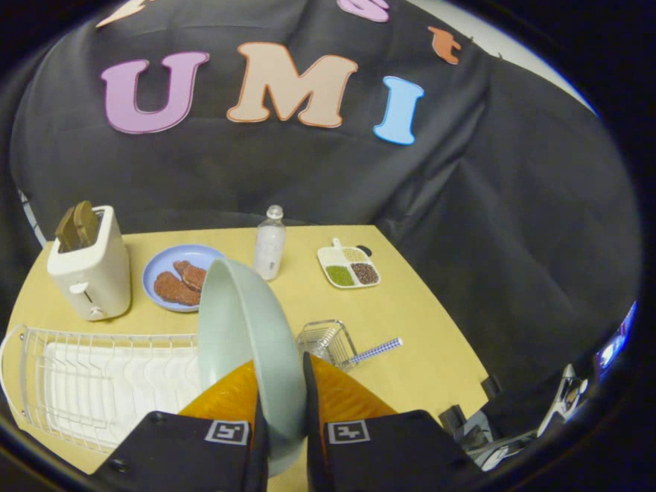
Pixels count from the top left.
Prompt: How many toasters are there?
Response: There is one toaster.

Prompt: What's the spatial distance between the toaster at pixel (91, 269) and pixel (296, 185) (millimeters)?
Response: 668 millimeters.

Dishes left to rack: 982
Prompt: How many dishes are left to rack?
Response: 982 dishes

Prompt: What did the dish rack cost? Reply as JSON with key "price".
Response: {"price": "can't tell from the photo"}

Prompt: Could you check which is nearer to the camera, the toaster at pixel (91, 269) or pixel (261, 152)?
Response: The toaster at pixel (91, 269).

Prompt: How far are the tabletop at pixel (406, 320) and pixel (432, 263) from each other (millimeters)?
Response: 664 millimeters.

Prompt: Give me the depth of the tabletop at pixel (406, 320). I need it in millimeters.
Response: 562 millimeters.

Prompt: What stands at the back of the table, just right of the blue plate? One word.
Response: Bottle

